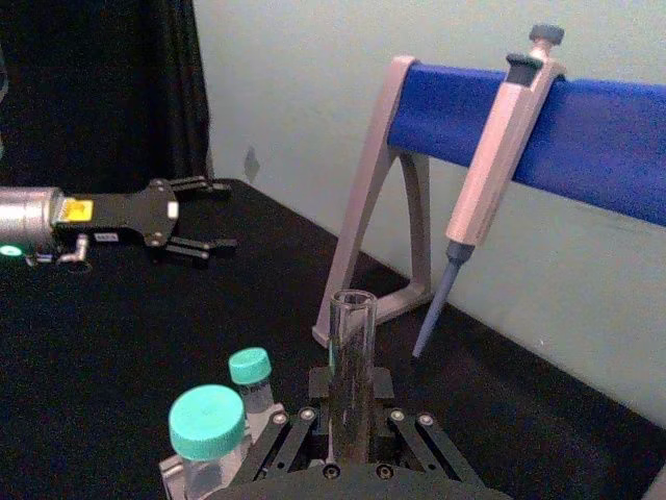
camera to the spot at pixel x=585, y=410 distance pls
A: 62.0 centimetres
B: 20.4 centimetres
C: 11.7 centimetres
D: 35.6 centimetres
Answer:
D: 35.6 centimetres
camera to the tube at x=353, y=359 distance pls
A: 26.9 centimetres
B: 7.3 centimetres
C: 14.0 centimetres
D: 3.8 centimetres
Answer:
C: 14.0 centimetres
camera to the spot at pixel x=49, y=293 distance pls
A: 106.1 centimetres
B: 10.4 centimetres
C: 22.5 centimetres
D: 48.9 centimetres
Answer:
D: 48.9 centimetres
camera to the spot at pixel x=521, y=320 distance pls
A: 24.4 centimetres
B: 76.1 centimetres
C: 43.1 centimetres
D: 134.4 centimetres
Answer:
C: 43.1 centimetres
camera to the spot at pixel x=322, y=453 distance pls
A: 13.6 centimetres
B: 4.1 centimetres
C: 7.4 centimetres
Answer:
A: 13.6 centimetres
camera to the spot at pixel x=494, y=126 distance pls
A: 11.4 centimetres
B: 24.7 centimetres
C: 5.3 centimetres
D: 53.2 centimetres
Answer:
B: 24.7 centimetres
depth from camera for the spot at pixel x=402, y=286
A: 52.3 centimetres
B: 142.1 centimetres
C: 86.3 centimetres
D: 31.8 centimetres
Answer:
A: 52.3 centimetres
